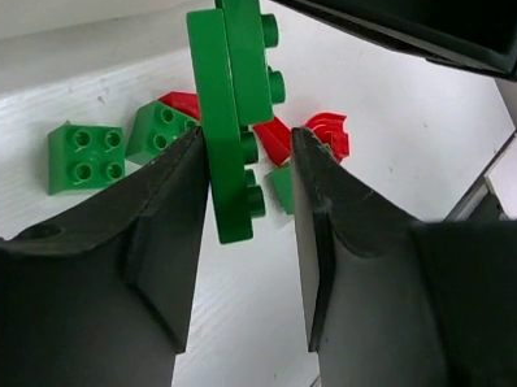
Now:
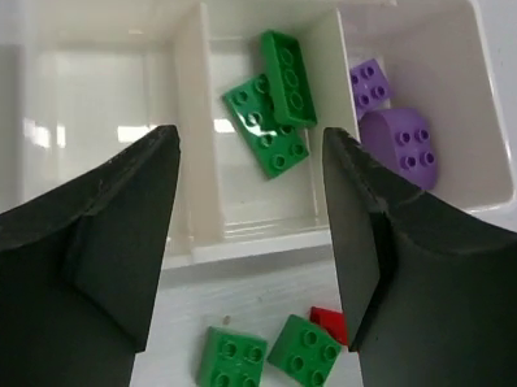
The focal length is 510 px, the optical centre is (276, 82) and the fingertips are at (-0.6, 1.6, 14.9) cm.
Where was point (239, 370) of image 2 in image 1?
[96, 157]
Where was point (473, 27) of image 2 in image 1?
out of view
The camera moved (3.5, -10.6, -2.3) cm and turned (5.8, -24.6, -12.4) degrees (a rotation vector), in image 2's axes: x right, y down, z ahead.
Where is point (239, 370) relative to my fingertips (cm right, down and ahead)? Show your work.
Match in image 1: (96, 157)
Lens distortion: small
Corrected for the turn = (96, 157) rotated by (-5.8, 24.6, 12.4) degrees = (303, 189)
Disparity in y = 189 - 370 = -181 px
Pixels from centre = 189 - 82 = 107 px
Depth = (focal length * move down - pixels from centre * move ahead) / disparity = (510 * (-10.6) - 107 * (-2.3)) / (-181) = (-5406 - (-246.1)) / (-181) = -5159.9 / (-181) = 28.5 cm
Right of the camera = (x - centre x) * depth / focal length = (239 - 276) * 28.5 / 510 = -2.1 cm
Down from the camera = (y - centre y) * depth / focal length = (370 - 82) * 28.5 / 510 = 16.1 cm
Offset = (right, down, depth) - fingertips = (-2.1, 16.1, 28.5) - (-0.6, 1.6, 14.9) = (-1.5, 14.5, 13.6) cm
Between the fingers? no
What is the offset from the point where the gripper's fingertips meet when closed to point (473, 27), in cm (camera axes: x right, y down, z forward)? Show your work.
Match in image 1: out of view, so can't triangulate
Estimated depth ≈ 32.5 cm
Right of the camera = (x - centre x) * depth / focal length = (473 - 276) * 32.5 / 510 = 12.6 cm
Down from the camera = (y - centre y) * depth / focal length = (27 - 82) * 32.5 / 510 = -3.5 cm
Offset = (right, down, depth) - fingertips = (12.6, -3.5, 32.5) - (-0.6, 1.6, 14.9) = (13.2, -5.1, 17.6) cm
Between the fingers? no
